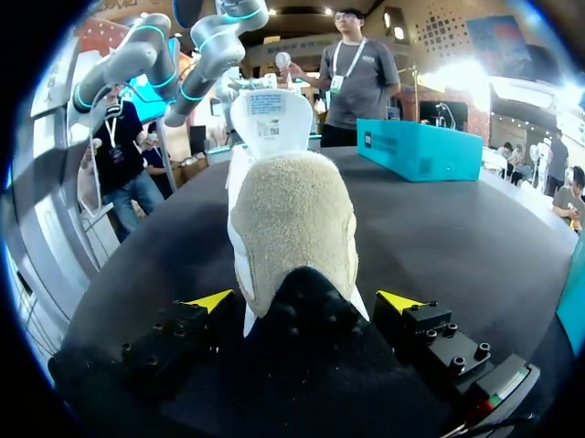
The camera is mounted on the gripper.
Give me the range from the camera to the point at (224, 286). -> about 174 millimetres
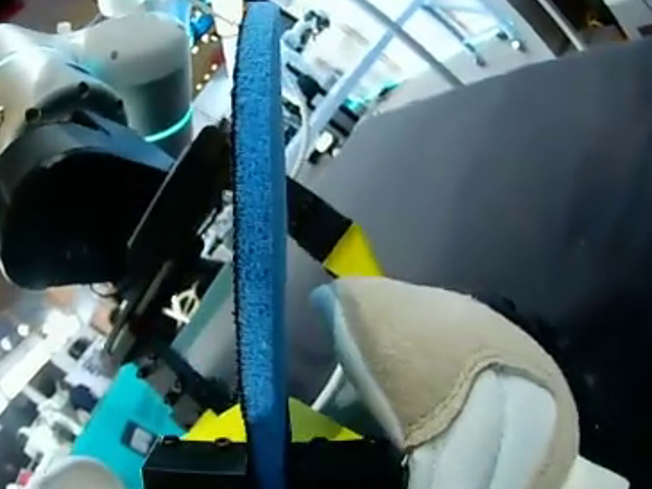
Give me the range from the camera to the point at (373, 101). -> about 4092 millimetres
